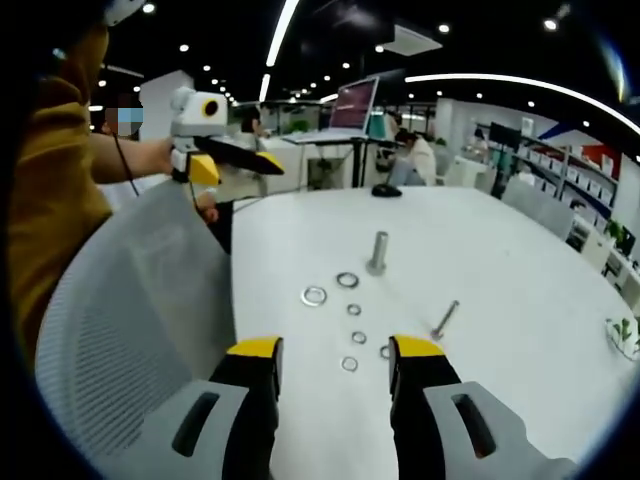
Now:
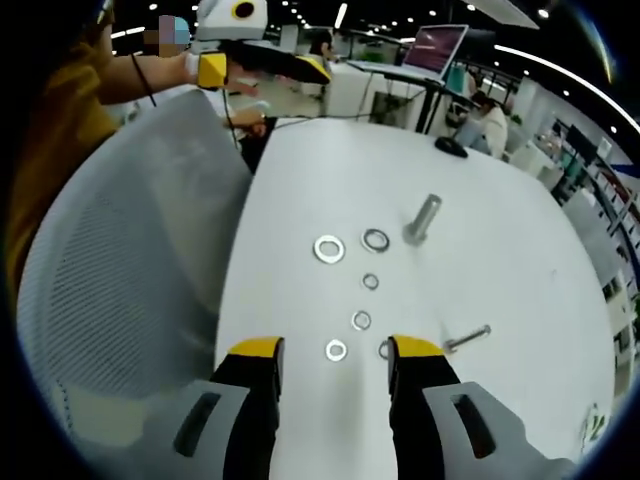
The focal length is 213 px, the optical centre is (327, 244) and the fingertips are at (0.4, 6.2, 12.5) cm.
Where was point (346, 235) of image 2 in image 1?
[323, 282]
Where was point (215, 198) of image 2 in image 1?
[198, 279]
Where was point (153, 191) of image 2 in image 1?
[145, 275]
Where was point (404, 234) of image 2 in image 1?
[368, 269]
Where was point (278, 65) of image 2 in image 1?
[241, 160]
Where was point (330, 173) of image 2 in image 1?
[294, 240]
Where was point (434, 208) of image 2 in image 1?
[384, 241]
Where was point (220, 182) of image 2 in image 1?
[200, 264]
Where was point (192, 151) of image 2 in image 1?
[178, 236]
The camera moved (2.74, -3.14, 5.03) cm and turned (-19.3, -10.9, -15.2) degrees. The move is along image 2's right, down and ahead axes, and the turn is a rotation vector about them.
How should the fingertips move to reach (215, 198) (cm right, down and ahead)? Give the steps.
Match in image 1: (198, 279)
Lens distortion: too large to triangulate
Depth ≈ 24.7 cm
Right of the camera ≈ -14.8 cm
Down from the camera ≈ -6.1 cm
Offset = (right, down, depth) - fingertips = (-14.8, -6.1, 24.7) - (0.4, 6.2, 12.5) = (-15.2, -12.3, 12.2) cm
Is that point where the fingertips would close? no
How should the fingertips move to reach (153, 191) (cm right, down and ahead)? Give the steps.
Match in image 1: (145, 275)
Lens distortion: too large to triangulate
Depth ≈ 14.2 cm
Right of the camera ≈ -16.1 cm
Down from the camera ≈ -4.9 cm
Offset = (right, down, depth) - fingertips = (-16.1, -4.9, 14.2) - (0.4, 6.2, 12.5) = (-16.5, -11.1, 1.7) cm
Is that point where the fingertips would close? no
